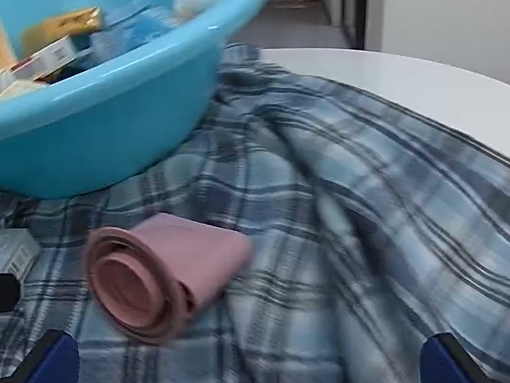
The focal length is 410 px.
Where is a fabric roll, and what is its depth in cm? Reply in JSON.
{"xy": [161, 283], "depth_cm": 16.3}
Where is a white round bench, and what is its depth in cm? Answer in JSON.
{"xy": [480, 105], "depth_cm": 35.5}
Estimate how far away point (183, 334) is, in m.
0.185
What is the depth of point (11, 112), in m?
0.154
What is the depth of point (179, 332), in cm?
18.5
